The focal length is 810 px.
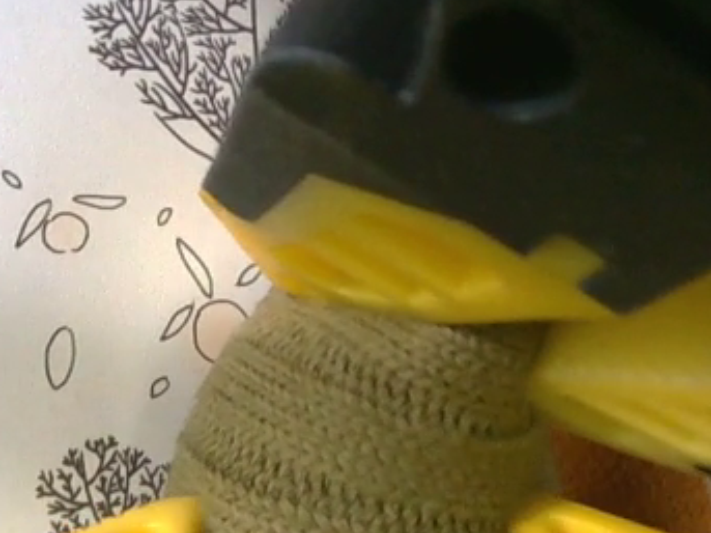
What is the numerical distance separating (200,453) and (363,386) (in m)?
0.023

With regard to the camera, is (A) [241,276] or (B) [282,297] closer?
(B) [282,297]

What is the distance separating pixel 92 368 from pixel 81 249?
1.6 cm

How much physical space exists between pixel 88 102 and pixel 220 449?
54mm

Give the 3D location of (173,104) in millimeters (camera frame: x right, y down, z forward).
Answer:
(-27, -24, 118)

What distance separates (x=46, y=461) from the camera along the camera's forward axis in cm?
10.4

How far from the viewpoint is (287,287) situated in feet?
0.288

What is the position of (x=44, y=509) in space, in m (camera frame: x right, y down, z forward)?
(-0.040, 0.031, 0.103)

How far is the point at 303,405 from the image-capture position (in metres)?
0.083

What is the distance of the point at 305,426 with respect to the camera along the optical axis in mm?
82

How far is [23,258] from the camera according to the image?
10.6 cm

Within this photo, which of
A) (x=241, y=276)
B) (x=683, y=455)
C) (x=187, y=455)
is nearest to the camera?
(x=683, y=455)

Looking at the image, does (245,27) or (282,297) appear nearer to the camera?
(282,297)

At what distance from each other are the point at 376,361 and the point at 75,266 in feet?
0.164

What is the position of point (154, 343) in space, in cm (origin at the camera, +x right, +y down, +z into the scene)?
(-2.8, 1.1, 11.3)

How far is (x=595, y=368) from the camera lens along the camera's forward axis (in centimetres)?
7.3

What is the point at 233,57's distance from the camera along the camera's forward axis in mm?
124

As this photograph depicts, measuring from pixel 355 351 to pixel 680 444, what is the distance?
0.101 feet

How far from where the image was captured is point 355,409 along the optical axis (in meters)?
0.080

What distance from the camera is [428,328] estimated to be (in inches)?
3.14

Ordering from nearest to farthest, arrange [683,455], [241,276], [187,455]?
[683,455], [187,455], [241,276]

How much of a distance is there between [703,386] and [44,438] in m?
0.080
